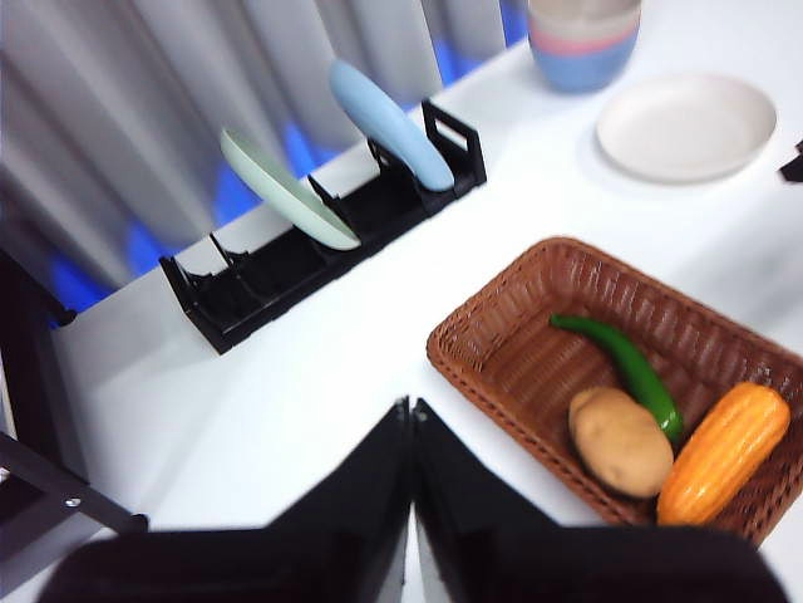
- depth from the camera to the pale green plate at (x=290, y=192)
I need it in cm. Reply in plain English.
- 58.7 centimeters from the camera.
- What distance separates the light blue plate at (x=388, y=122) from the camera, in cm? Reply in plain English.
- Depth: 60.6 centimeters.
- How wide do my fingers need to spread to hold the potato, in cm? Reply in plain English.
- roughly 9.0 centimeters
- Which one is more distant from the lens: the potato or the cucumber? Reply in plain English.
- The cucumber is more distant.
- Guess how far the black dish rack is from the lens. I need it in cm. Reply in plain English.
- I'd estimate 71.1 centimeters.
